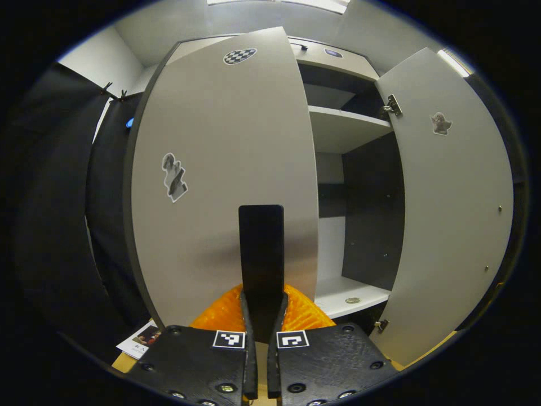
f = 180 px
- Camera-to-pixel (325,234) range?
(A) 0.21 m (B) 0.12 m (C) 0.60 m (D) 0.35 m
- C
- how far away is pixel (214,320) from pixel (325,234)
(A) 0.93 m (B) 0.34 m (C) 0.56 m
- C
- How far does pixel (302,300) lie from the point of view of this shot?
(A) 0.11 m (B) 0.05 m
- A
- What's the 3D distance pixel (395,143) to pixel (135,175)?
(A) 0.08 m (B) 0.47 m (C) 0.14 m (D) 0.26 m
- B
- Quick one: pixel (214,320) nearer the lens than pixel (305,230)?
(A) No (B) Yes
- B
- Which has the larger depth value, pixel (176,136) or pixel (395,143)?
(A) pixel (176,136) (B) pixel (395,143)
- B
